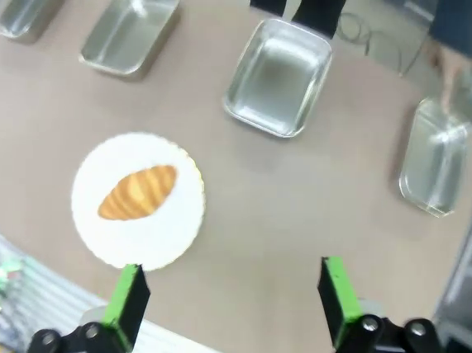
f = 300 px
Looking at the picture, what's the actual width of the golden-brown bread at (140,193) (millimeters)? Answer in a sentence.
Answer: The true width of the golden-brown bread at (140,193) is 67 millimeters.
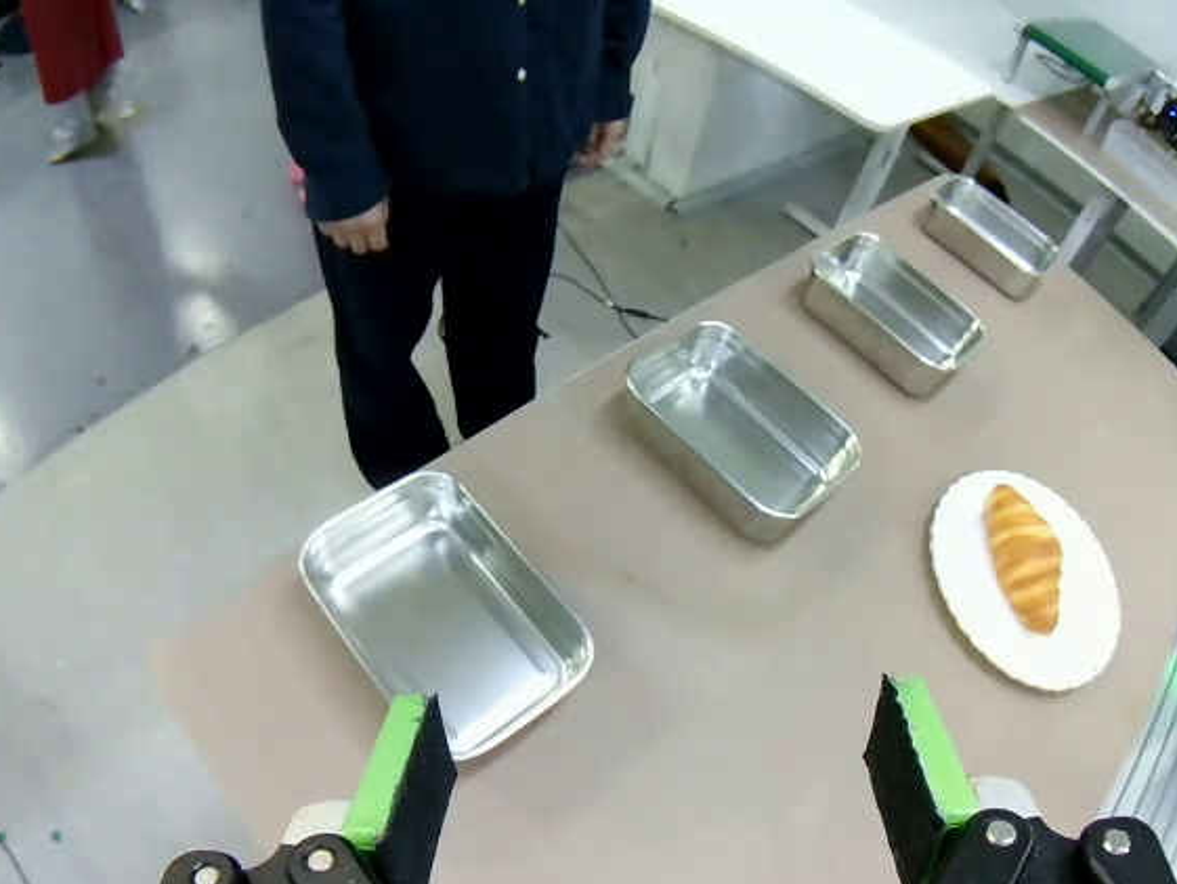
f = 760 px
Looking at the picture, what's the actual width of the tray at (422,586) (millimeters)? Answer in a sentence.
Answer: The true width of the tray at (422,586) is 127 millimeters.
